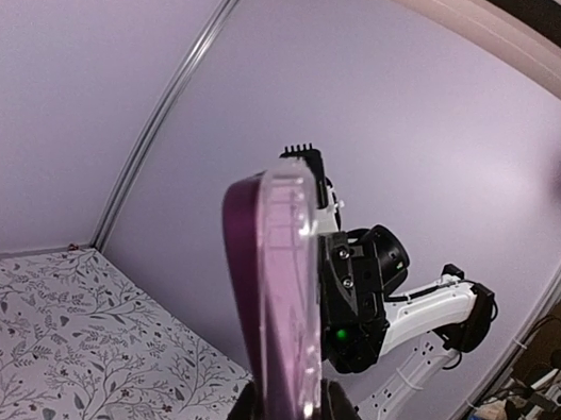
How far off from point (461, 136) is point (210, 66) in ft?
2.044

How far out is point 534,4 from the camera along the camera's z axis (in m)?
1.575

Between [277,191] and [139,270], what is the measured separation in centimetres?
91.9

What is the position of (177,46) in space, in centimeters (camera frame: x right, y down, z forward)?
(-25.4, -39.9, 80.2)

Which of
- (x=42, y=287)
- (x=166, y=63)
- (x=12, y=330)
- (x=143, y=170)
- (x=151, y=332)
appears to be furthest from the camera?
(x=143, y=170)

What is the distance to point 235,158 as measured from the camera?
83.6 cm

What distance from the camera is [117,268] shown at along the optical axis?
91.8 centimetres

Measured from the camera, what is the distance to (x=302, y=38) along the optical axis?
80.1 cm

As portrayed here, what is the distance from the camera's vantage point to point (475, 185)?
70.5cm

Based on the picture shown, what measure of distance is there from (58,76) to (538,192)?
1009 millimetres

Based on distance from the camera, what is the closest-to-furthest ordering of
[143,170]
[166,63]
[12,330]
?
1. [12,330]
2. [166,63]
3. [143,170]

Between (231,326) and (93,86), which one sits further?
(231,326)

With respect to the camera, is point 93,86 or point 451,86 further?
point 451,86

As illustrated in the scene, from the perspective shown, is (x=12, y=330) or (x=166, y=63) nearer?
(x=12, y=330)

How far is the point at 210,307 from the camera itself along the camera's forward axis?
0.846 metres

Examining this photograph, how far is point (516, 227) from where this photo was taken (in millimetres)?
679

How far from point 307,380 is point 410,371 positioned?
1.746 ft

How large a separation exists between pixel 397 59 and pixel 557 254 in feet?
1.903

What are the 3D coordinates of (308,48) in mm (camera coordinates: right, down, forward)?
(63, -381, 797)

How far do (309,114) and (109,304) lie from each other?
1.995ft

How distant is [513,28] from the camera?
171.9cm

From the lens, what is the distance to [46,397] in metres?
0.397

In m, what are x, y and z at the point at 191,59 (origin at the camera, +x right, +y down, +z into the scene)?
(-0.229, -0.385, 0.854)
